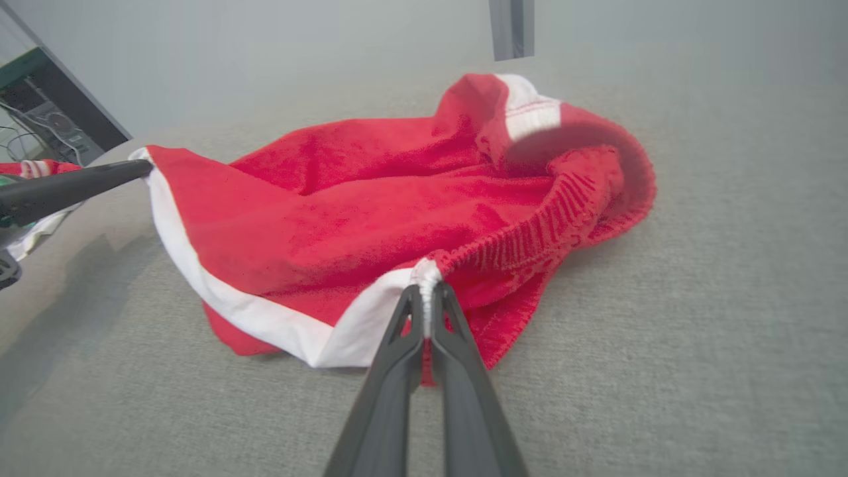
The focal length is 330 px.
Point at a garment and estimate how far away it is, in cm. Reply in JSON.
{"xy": [371, 205], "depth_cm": 16.0}
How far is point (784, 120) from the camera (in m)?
0.179
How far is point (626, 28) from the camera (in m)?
0.512
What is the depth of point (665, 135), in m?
0.191
